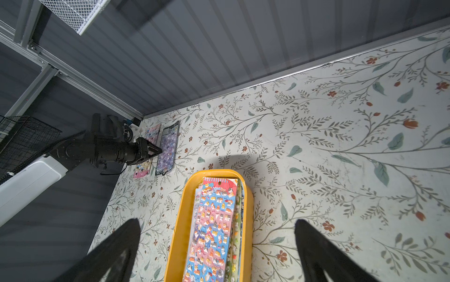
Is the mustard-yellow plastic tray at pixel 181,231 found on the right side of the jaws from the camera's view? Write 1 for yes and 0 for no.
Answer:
0
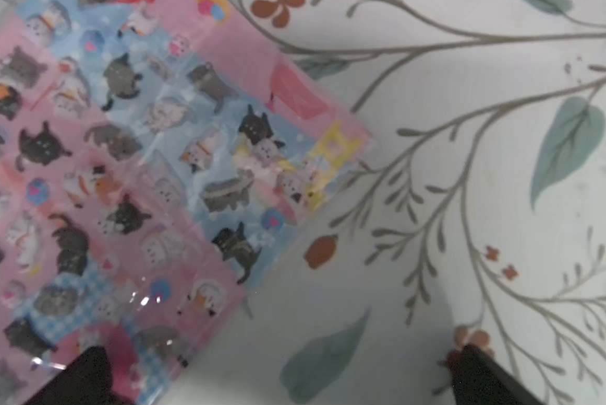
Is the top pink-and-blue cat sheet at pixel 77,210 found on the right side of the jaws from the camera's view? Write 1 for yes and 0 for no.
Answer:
0
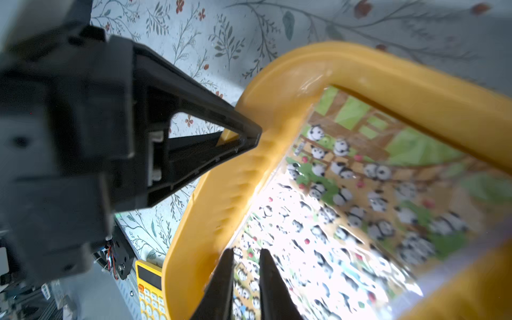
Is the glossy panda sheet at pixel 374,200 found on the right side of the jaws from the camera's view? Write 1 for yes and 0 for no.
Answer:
1
